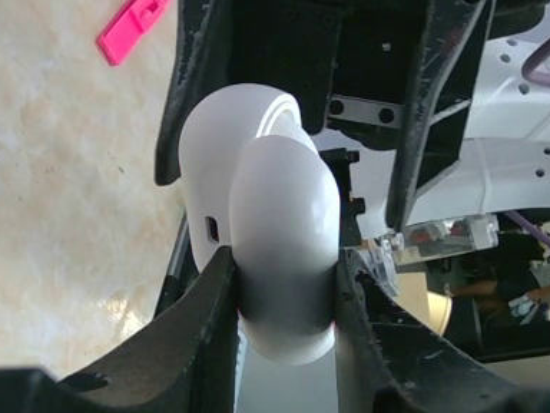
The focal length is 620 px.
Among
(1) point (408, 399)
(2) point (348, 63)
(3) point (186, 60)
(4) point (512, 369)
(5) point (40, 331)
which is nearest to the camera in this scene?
(1) point (408, 399)

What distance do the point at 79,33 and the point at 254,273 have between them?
41.0 centimetres

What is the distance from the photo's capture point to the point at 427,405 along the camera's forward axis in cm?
6.5

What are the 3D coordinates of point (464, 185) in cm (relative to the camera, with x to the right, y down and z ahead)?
(15.0, -1.7, 48.4)

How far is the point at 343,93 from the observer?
24.5cm

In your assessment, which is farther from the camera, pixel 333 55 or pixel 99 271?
pixel 99 271

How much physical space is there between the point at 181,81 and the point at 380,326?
110 mm

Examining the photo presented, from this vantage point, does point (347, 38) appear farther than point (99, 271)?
No

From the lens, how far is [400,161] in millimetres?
174

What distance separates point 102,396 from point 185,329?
29mm

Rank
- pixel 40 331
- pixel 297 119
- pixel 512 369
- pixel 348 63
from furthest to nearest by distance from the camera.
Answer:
pixel 512 369
pixel 40 331
pixel 348 63
pixel 297 119

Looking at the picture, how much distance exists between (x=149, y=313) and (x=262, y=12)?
1.041 feet

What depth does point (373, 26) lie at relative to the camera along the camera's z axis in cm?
23.2

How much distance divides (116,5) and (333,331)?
0.471m

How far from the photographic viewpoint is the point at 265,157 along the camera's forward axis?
12.1 centimetres

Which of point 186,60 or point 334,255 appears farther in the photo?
point 186,60

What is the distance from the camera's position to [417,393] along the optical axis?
0.072 metres

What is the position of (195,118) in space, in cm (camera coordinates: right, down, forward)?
(-1.8, -2.0, 14.2)

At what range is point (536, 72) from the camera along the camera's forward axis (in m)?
0.369

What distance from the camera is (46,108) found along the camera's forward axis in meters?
0.430

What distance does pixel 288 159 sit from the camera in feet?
0.397

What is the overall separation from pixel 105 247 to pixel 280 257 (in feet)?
1.170

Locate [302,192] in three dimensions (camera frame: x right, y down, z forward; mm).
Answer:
(5, -3, 120)
